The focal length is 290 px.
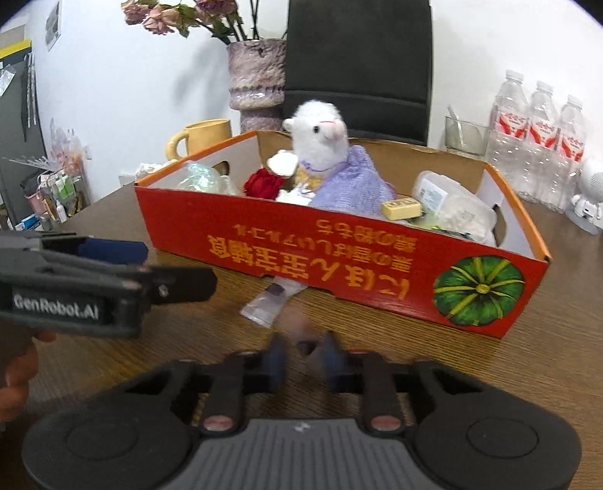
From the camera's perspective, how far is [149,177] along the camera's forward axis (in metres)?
0.243

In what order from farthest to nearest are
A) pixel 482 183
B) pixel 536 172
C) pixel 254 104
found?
pixel 254 104
pixel 536 172
pixel 482 183

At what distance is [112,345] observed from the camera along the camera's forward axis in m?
0.166

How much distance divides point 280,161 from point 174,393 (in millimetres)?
255

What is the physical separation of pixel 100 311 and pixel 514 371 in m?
0.225

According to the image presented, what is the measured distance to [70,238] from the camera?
151mm

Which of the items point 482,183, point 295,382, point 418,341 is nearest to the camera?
point 295,382

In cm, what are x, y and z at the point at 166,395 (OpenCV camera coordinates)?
(-3.5, 3.8, 6.0)

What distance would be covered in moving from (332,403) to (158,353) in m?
0.117

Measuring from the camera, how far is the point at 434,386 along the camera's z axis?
0.213ft

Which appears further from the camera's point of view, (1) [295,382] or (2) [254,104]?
(2) [254,104]

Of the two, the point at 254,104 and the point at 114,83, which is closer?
the point at 254,104

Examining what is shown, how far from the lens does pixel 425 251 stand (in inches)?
6.00

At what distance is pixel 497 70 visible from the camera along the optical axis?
1.154 feet

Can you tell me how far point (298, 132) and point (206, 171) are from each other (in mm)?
95

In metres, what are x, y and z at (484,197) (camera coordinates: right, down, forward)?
(0.214, -0.061, 0.285)

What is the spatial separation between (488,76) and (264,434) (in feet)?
1.930

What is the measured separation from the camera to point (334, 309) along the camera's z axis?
7.67 inches

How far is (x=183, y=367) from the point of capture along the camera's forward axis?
0.076 metres

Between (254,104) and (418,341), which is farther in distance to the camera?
(254,104)

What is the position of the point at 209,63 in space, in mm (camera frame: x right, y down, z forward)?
(-247, -499, 634)

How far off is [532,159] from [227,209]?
1.640 feet

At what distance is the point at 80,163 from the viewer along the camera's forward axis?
1291 mm
